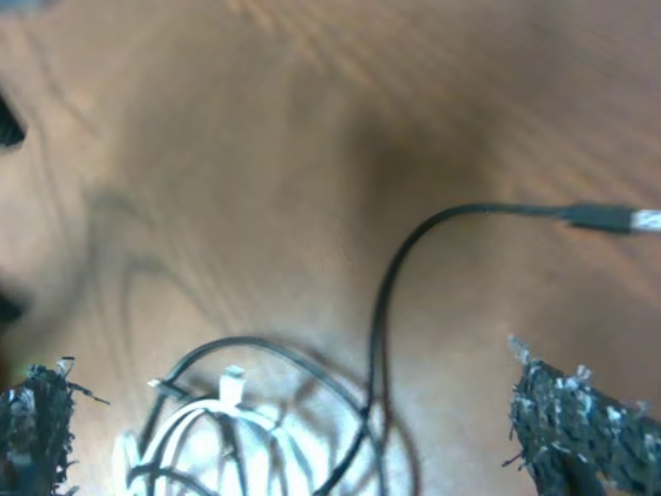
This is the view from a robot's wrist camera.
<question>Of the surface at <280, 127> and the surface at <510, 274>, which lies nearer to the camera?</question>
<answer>The surface at <510, 274></answer>
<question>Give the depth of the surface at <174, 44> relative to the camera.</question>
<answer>Approx. 16.9in</answer>
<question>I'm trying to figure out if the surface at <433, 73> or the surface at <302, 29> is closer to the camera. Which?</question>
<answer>The surface at <433, 73></answer>
